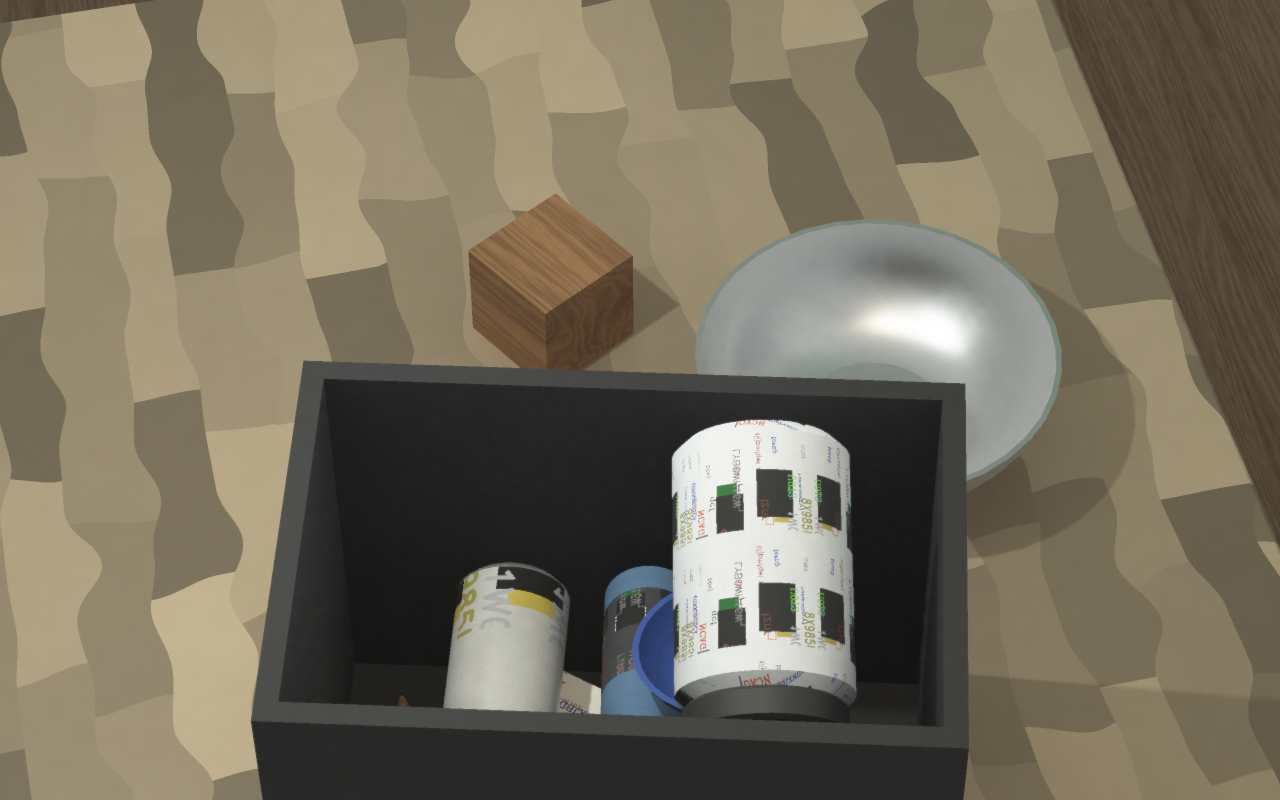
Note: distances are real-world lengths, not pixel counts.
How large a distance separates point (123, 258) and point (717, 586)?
56.1 cm

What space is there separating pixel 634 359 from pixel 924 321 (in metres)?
0.156

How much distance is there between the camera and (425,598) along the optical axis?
1.768 meters

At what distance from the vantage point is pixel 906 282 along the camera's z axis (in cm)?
194.3

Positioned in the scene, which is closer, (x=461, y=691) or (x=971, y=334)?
(x=461, y=691)

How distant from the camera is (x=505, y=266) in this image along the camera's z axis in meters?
1.905

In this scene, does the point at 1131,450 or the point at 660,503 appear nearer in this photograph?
the point at 660,503

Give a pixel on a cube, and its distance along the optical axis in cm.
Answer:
(551, 289), 189.4 cm

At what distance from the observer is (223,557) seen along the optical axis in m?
1.859

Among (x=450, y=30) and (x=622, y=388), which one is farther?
(x=450, y=30)

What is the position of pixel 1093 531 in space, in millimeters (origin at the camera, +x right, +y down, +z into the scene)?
(232, 67, 1867)

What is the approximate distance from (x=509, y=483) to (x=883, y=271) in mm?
330

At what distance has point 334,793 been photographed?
156.2 centimetres

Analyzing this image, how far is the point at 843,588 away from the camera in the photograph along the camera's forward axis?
1.571 metres

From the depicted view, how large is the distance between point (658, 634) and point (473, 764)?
158 mm

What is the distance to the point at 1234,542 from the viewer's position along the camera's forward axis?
186.1 cm

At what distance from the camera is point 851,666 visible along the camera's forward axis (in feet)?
5.134

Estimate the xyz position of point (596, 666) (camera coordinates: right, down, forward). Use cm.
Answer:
(-2.2, 13.2, 180.3)
